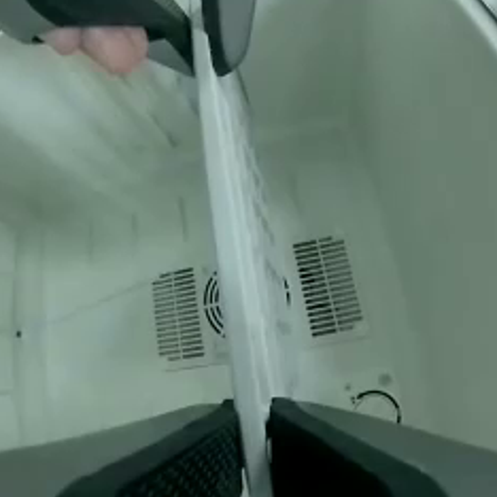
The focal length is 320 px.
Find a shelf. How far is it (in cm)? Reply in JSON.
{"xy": [238, 272], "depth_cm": 10.8}
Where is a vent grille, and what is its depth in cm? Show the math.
Position in the image: (313, 283)
Edges: (319, 239), (338, 335)
Apparent size = √((338 − 319)² + (335 − 239)²) = 98 px
Actual size ≈ 8.7 cm
Depth = focal length × actual size / apparent size = 320 × 8.7 / 98 = 28.4 cm
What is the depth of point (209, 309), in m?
0.29
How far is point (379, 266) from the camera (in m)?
0.27
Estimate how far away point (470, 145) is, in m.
0.12
